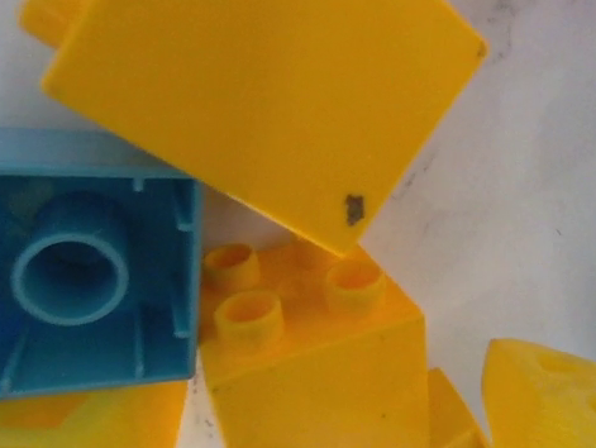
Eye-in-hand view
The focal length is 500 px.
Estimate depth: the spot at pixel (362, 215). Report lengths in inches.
approximately 2.4 inches

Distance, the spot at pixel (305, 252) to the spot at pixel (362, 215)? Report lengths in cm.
approximately 2.9 centimetres

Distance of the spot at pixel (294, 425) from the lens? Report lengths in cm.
approximately 7.1 centimetres

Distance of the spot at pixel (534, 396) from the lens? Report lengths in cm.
approximately 7.0 centimetres

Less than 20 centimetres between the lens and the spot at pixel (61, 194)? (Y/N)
Y

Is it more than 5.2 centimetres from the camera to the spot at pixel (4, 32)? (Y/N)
Y

